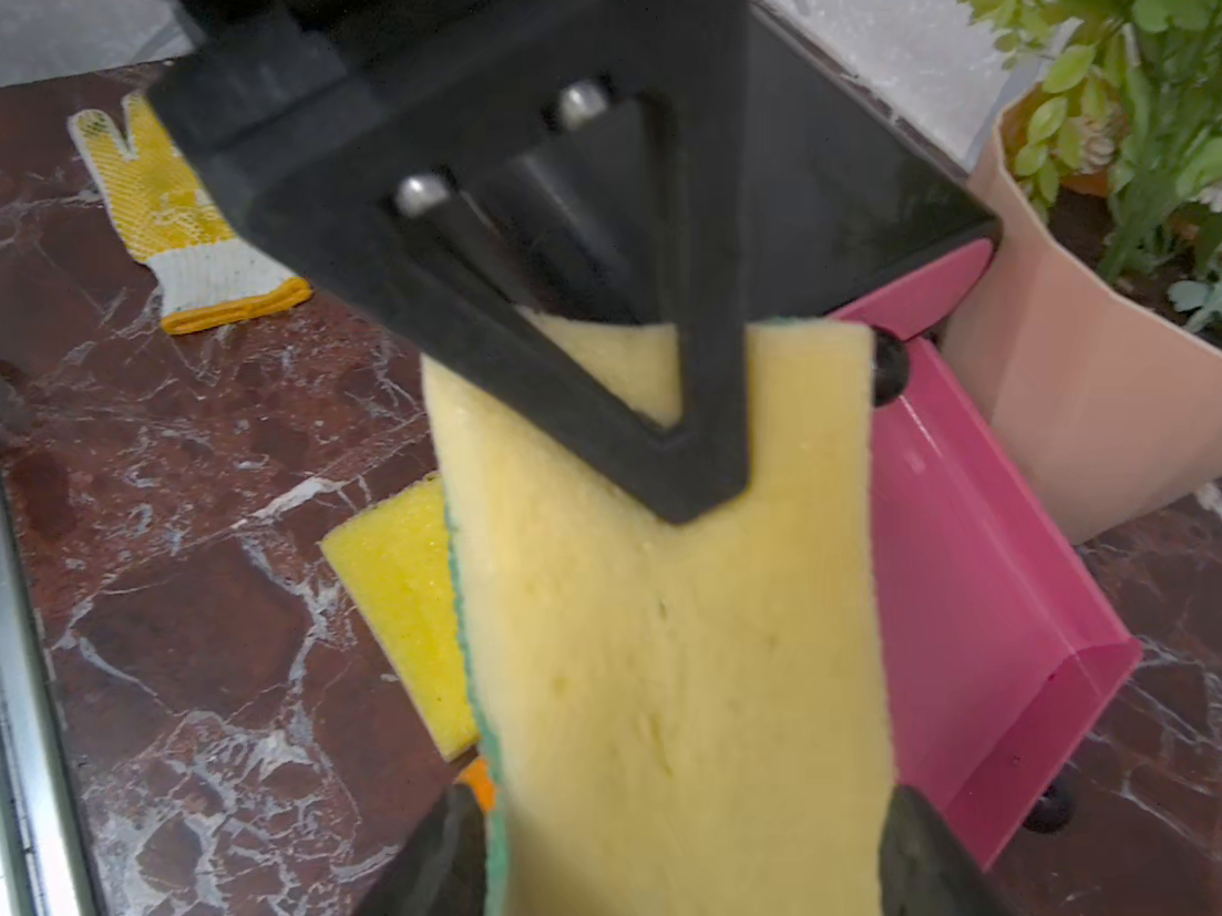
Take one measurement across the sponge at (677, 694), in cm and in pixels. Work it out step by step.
Physical size ≈ 6.3 cm
Endpoints: (480, 706), (885, 683)
Apparent size = √((885 - 480)² + (706 - 683)²) = 406 px
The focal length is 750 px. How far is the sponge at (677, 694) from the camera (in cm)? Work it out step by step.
Depth = focal length × physical size / apparent size = 750 × 6.3 / 406 = 11.6 cm
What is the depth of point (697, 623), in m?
0.115
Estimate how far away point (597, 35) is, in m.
0.082
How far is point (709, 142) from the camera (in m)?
0.093
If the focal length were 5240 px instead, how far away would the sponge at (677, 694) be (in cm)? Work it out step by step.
Depth = focal length × physical size / apparent size = 5240 × 6.3 / 406 = 81.3 cm
